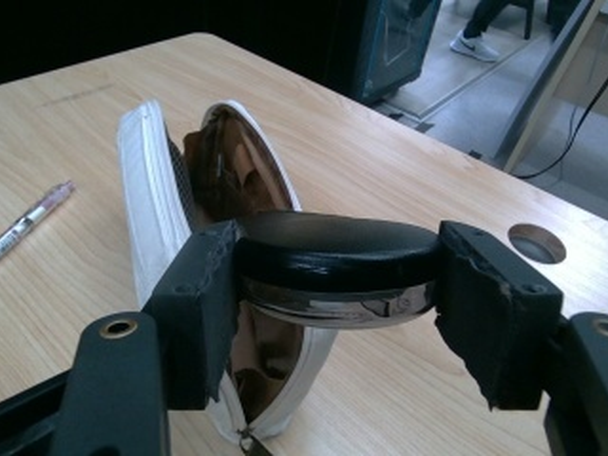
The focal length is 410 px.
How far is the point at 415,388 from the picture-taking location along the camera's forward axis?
256mm

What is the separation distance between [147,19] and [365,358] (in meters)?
0.999

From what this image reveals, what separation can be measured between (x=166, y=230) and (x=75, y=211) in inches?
8.11

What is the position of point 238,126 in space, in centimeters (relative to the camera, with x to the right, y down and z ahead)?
(-4.2, -6.6, 26.8)

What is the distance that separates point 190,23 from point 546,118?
1.294 m

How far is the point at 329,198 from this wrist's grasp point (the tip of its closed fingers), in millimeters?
269

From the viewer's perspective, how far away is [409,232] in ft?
0.328

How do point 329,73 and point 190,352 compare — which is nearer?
point 190,352

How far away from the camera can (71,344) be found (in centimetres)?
25.6

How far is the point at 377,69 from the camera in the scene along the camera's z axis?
162.4cm

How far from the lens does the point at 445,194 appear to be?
398 mm

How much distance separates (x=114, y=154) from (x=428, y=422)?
0.350 metres

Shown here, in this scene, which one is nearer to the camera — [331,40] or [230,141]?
[230,141]

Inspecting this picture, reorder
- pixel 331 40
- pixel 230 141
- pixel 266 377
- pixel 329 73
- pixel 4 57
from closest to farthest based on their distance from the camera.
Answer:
pixel 266 377
pixel 230 141
pixel 4 57
pixel 331 40
pixel 329 73

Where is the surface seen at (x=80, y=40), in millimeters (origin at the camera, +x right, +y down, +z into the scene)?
(-464, -389, 851)

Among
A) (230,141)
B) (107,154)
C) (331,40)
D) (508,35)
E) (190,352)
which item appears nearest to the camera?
(190,352)

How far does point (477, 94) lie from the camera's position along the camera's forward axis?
6.581 ft

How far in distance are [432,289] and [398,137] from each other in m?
0.399

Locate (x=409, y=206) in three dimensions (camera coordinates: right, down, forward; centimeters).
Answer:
(9.7, -2.0, 38.1)

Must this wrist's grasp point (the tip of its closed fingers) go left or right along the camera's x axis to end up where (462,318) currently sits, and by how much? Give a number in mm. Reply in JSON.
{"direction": "right", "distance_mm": 24}

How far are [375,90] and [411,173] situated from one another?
4.515 feet

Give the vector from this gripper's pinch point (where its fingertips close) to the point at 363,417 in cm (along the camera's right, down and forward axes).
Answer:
(2.7, 10.4, 12.9)

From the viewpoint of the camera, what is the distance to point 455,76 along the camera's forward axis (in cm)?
212.2

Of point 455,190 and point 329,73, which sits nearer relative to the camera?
point 455,190

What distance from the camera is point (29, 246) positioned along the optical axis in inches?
12.13

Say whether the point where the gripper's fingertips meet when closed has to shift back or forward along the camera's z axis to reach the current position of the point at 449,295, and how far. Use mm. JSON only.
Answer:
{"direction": "back", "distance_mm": 23}

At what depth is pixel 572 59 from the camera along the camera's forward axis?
127.7 cm
